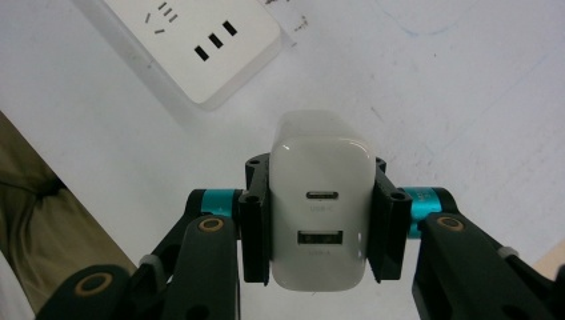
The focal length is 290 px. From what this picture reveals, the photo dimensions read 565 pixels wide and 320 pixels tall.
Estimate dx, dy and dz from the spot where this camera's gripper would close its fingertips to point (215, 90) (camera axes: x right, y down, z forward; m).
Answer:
(-0.058, -0.058, 0.101)

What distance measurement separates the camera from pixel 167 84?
24.3 centimetres

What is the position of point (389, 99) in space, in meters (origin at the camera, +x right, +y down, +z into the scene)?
(0.089, -0.050, 0.239)

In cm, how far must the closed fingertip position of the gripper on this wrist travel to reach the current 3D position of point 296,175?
3.0

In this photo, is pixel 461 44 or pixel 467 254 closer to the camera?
pixel 467 254

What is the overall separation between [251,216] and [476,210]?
233 mm

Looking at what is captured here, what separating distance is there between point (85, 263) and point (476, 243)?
1.371ft

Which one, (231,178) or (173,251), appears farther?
(231,178)

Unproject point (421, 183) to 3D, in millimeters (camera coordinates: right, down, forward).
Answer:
(115, 20, 238)

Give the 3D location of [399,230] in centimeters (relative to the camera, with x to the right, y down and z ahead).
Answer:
(3.2, 1.9, 7.9)

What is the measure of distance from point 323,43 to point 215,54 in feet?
0.294

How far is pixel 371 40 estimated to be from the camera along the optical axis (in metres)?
0.240

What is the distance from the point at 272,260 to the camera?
0.092m

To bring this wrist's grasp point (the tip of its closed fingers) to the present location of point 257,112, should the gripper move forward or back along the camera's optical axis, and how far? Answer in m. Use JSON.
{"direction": "forward", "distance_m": 0.129}

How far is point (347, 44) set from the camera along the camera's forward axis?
24.0 centimetres

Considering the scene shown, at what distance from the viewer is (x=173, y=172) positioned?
9.55 inches

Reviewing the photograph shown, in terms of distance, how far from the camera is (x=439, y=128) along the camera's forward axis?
23.8cm

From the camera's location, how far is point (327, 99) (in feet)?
0.788

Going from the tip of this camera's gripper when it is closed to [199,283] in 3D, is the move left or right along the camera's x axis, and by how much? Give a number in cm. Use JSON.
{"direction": "left", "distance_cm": 2.4}

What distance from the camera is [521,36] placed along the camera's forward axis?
23.7 cm

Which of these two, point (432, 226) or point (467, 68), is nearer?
point (432, 226)

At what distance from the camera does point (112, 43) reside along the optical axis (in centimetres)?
24.4

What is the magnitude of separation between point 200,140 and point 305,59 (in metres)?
0.111

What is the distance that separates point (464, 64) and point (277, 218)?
235mm

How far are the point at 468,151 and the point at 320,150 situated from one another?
212 millimetres
